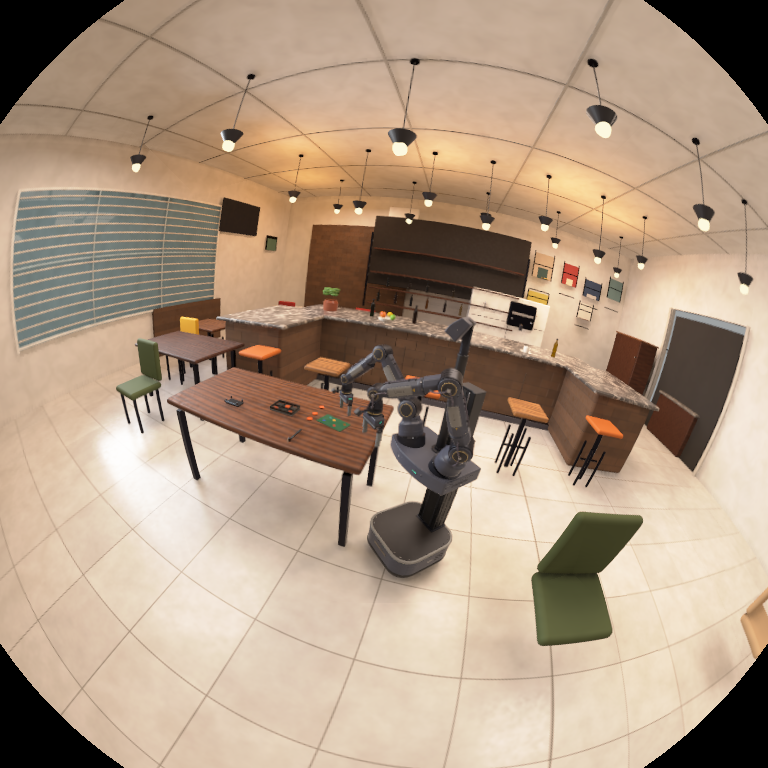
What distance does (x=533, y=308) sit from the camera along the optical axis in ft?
19.152

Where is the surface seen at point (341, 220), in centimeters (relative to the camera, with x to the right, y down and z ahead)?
(-126.8, -487.9, 729.2)

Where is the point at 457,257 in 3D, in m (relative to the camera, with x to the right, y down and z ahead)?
(1.802, -3.102, 6.211)

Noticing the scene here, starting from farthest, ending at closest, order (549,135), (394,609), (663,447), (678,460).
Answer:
1. (663,447)
2. (678,460)
3. (549,135)
4. (394,609)

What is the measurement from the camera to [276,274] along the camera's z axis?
796.4 centimetres

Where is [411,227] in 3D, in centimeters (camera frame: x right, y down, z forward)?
(68.7, -391.1, 621.1)

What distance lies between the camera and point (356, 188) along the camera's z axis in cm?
622.1

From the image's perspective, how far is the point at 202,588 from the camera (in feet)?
3.730

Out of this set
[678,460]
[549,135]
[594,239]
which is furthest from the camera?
[594,239]

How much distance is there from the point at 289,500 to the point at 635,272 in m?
9.612

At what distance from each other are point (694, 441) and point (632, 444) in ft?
8.716

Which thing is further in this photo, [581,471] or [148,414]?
[148,414]

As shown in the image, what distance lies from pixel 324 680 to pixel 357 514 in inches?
52.00

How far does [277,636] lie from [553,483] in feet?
9.780

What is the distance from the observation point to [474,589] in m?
1.463

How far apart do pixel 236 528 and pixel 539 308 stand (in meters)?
7.039

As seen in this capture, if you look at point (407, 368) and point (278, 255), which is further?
point (278, 255)

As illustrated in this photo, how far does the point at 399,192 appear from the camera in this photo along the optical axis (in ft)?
20.386

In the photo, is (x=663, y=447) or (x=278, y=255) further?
(x=278, y=255)

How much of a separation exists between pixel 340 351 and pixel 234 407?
2.639m

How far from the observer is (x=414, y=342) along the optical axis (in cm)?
395.5

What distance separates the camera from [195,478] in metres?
1.969

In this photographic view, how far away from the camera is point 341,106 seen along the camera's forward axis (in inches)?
93.84
